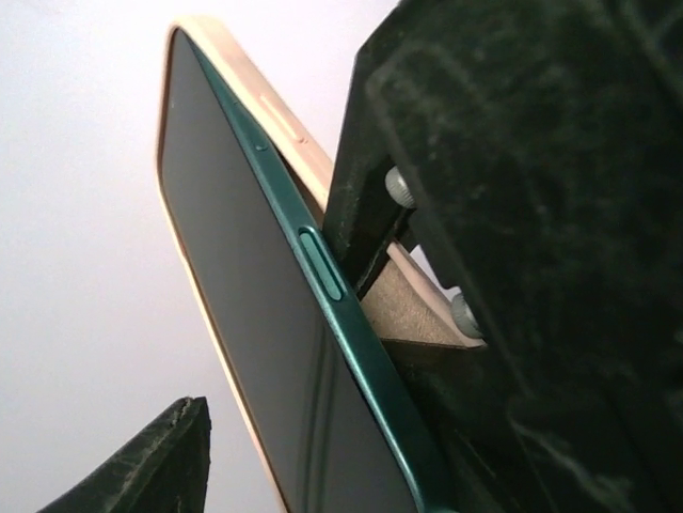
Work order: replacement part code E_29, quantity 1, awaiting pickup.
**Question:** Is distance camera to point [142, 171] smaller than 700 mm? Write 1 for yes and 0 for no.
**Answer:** 1

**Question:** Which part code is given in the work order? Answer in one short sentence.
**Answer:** The part code is E_29.

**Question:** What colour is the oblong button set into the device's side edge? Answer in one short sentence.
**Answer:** The button is dark green.

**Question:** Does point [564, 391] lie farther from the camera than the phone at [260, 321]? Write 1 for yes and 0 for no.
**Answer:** 0

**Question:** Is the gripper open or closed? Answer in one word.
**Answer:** Open

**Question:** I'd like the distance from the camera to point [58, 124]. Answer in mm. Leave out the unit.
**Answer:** 403

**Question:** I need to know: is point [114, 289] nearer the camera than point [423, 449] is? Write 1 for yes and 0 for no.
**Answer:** 0

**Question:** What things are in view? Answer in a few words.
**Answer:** A phone, its case, and black gripper parts with screws.

